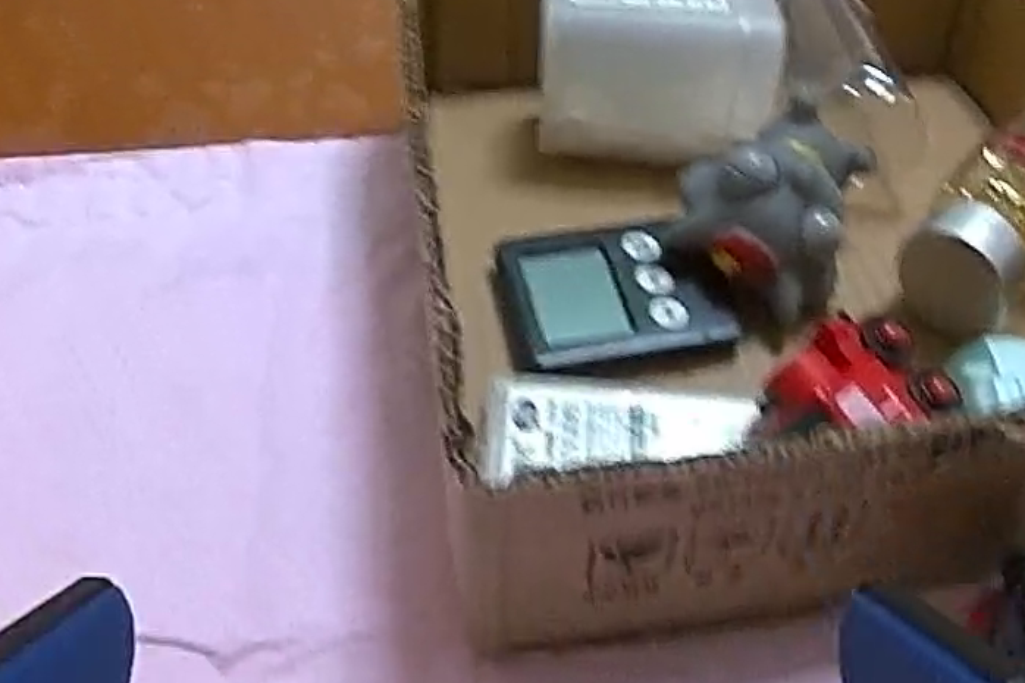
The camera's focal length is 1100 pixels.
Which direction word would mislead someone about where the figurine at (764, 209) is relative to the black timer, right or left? left
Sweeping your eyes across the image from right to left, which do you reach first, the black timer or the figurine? the figurine
